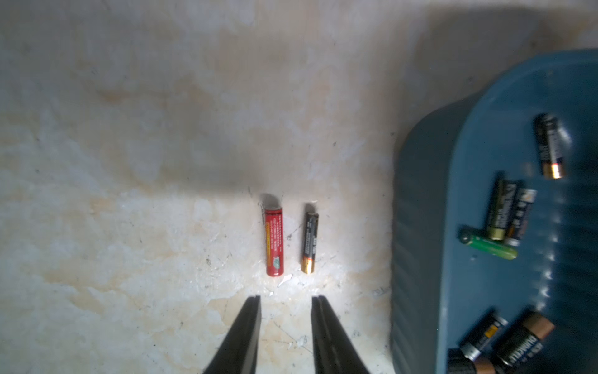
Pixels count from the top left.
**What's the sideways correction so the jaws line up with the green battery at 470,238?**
137mm to the right to line up with the green battery at 470,238.

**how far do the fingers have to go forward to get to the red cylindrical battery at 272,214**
61mm in the pointing direction.

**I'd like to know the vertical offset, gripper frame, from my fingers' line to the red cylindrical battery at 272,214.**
Around 6mm up, I think.

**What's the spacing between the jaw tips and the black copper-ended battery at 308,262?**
About 63mm.

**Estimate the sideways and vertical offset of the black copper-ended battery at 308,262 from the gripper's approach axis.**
To center the black copper-ended battery at 308,262 on the tool axis, the gripper moves 13mm to the right and 30mm down.

